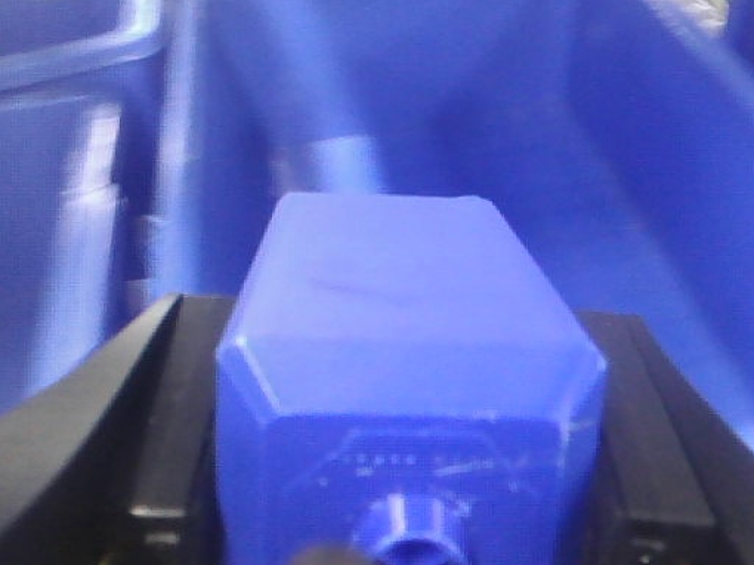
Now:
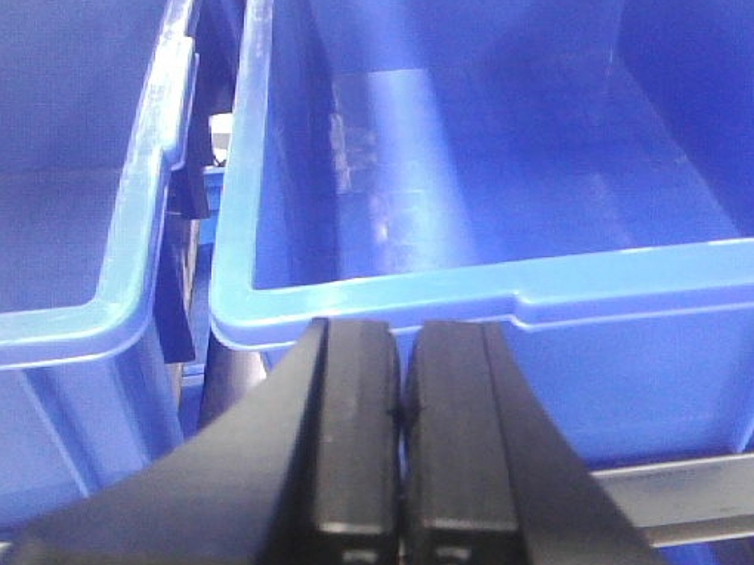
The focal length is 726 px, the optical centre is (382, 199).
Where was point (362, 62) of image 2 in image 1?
[304, 134]
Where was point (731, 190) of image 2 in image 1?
[685, 269]
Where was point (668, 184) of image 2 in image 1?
[624, 258]
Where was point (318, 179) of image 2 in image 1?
hidden
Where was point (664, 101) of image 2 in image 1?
[613, 163]
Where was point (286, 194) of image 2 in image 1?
hidden
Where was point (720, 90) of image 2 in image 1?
[668, 170]
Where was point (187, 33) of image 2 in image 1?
[111, 177]
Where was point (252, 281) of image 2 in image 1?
hidden
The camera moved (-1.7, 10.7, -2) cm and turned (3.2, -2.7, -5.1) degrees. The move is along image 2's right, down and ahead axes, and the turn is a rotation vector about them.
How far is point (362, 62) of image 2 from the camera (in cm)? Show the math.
In image 1: (304, 134)
Lens distortion: small
Without the rotation = (304, 134) rotated by (-3.2, 2.7, 5.1) degrees = (343, 170)
Parallax in y = 170 - 62 = 108 px
Pixels from centre = 170 - 199 = -29 px
Depth = (focal length × move down - pixels from centre × move ahead) / parallax = (726 × 10.7 - (-29) × (-2)) / 108 = (7768.2 - 58) / 108 = 7710.2 / 108 = 71.4 cm
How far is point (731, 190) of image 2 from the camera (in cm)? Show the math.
In image 1: (685, 269)
Lens distortion: small
Without the rotation = (685, 269) rotated by (-3.2, 2.7, 5.1) degrees = (719, 341)
Parallax in y = 341 - 190 = 151 px
Pixels from centre = 341 - 199 = 142 px
Depth = (focal length × move down - pixels from centre × move ahead) / parallax = (726 × 10.7 - 142 × (-2)) / 151 = (7768.2 - (-284)) / 151 = 8052.2 / 151 = 53.3 cm
